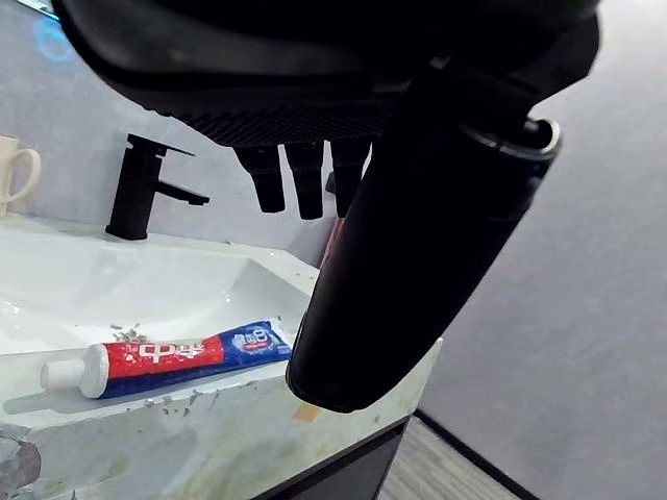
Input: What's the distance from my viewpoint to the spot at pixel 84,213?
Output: roughly 529 mm
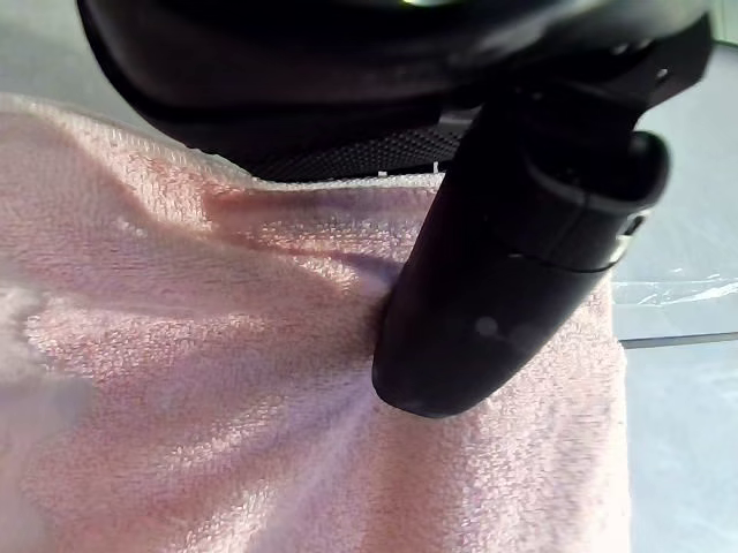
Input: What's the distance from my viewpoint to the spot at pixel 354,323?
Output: roughly 88 mm
